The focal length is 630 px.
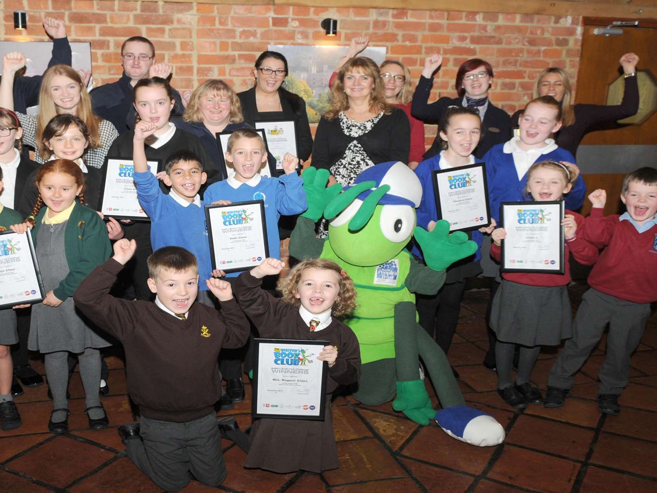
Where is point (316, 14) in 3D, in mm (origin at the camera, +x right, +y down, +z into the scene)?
(-108, -2079, 5635)

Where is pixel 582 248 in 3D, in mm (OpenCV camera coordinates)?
(1531, 10, 3916)

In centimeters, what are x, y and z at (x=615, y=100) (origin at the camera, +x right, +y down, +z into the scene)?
(297, -152, 676)

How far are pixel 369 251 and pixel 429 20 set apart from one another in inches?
129

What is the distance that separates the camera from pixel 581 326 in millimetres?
4038

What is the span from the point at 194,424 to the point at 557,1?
539 cm

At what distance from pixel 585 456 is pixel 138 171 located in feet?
9.55

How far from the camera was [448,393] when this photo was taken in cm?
377

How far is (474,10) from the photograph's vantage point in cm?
604

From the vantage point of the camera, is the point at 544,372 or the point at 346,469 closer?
the point at 346,469

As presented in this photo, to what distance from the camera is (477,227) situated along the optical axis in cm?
406

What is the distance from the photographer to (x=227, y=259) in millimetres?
3417

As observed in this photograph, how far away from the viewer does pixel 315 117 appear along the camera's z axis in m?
5.90

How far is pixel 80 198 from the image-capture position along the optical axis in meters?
3.57

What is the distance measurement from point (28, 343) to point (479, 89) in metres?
3.57

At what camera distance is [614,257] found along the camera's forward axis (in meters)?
3.90

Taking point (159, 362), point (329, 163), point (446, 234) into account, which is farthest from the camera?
point (329, 163)

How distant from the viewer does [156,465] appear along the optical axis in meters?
3.05

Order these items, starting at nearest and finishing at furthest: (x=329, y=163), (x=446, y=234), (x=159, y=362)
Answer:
(x=159, y=362) → (x=446, y=234) → (x=329, y=163)

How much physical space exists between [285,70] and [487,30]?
2511 mm

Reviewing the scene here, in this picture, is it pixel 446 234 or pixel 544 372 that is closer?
pixel 446 234

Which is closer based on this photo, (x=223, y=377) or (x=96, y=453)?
(x=96, y=453)

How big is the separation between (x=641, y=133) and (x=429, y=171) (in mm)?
4011
